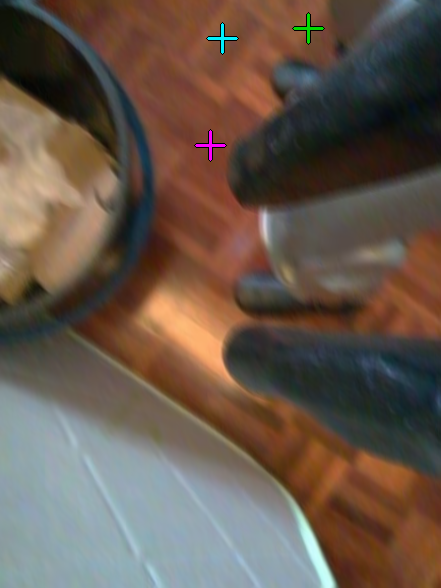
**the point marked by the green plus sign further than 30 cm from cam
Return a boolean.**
True

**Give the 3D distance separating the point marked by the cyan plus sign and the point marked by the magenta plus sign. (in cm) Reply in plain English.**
approx 17.4 cm

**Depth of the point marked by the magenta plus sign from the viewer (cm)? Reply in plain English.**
64.6 cm, roughly.

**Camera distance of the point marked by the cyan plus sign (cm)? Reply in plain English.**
Close to 65.3 cm.

